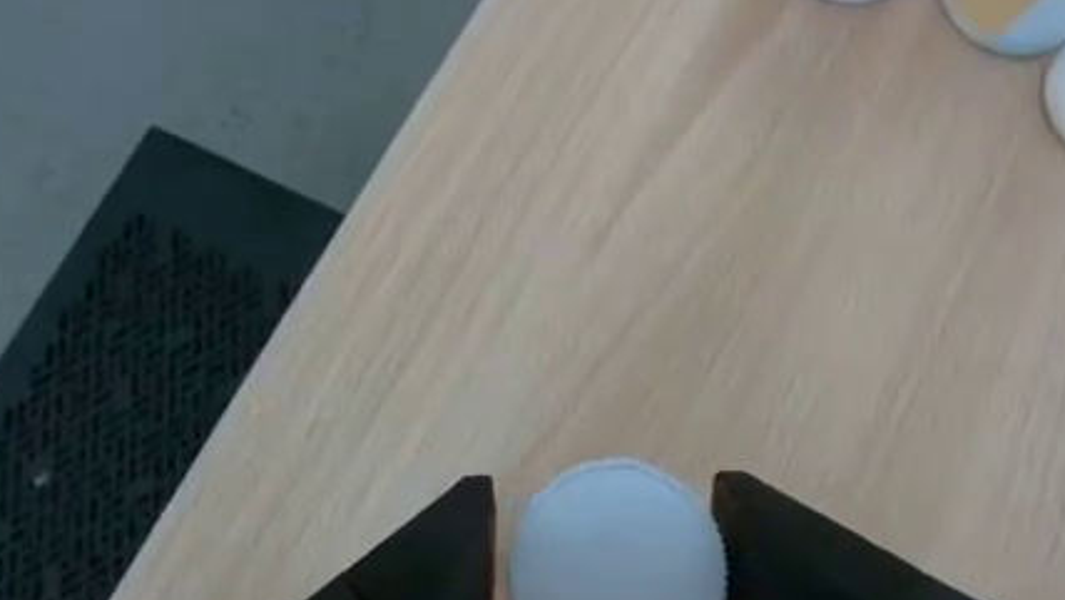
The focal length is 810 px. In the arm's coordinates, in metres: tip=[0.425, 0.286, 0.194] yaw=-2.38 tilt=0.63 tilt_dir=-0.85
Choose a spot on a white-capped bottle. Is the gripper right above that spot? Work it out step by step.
White-capped bottle: at (618, 568)
Going straight down, the gripper lands at: (602, 512)
Error right in the image ≈ -0.001 m
Error up in the image ≈ -0.008 m
Image right, in the arm's axes = (cos(yaw), sin(yaw)) = (cos(-2.38), sin(-2.38)) = (-0.724, -0.690)
Image up, in the arm's axes = (-sin(yaw), cos(yaw)) = (0.690, -0.724)
Move = error right * image right + error up * image up = -0.001 * (-0.724, -0.690) + (-0.008) * (0.690, -0.724) = (-0.005, 0.006) m
Target = tip + move = (0.425, 0.286) + (-0.005, 0.006) = (0.420, 0.292) m
Distance to move = sqrt((-0.005)^2 + 0.006^2) = 0.008 m
Lined up (within 0.02 m)? 0.008 < 0.02, so yes
